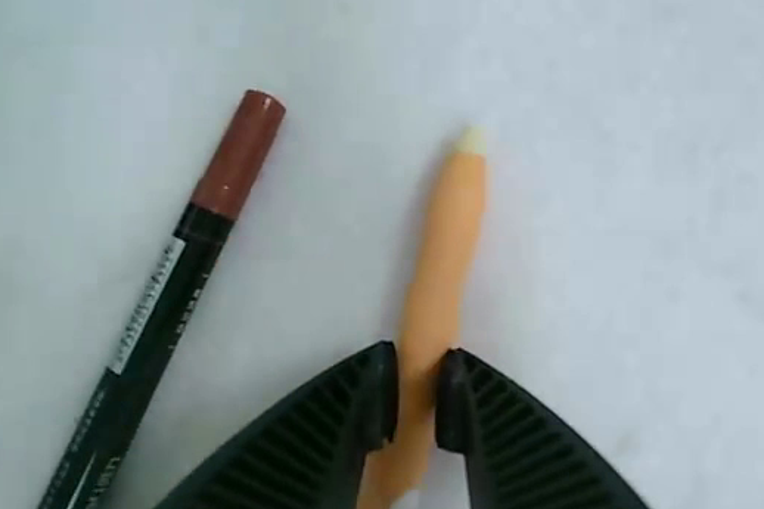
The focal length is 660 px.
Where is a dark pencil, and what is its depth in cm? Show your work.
Location: (176, 291)
Edge pixels: (117, 348), (163, 371)
Apparent size = sqrt((163 - 117)^2 + (371 - 348)^2) = 51 px
Actual size: about 1.1 cm
Distance = focal length * actual size / apparent size = 660 * 1.1 / 51 = 14.2 cm
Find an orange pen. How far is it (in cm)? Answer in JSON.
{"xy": [450, 222], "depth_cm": 14.5}
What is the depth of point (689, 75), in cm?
14.9
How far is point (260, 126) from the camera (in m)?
0.148
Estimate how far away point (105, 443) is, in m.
0.144
